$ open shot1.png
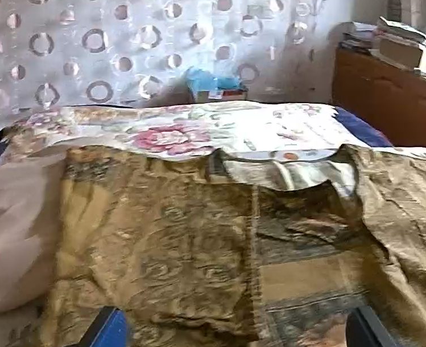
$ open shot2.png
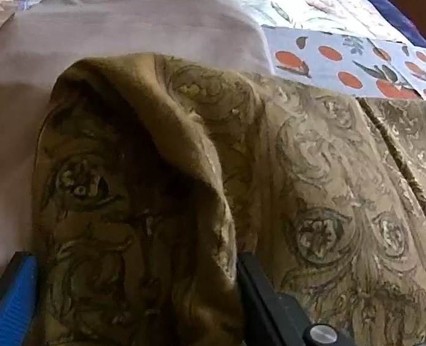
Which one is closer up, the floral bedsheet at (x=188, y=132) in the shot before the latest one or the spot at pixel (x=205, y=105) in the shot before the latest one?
The floral bedsheet at (x=188, y=132) in the shot before the latest one.
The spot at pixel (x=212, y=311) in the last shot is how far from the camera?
Approx. 9.7 cm.
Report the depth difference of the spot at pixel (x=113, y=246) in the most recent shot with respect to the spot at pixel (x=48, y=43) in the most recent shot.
Approx. -5.3 cm.
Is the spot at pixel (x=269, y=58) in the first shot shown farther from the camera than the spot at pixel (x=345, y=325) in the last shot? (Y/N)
Y.
